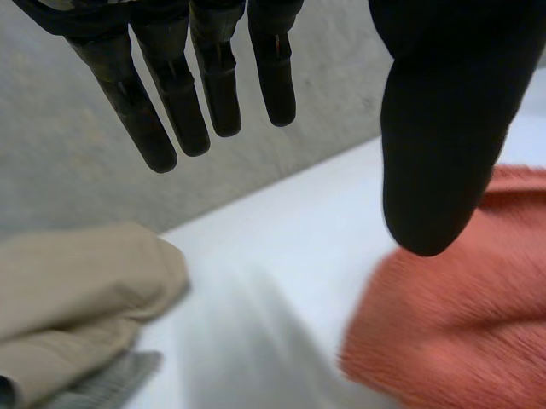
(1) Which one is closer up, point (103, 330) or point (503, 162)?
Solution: point (103, 330)
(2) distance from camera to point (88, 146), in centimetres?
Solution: 52.6
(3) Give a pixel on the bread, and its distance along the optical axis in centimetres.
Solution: no bread visible
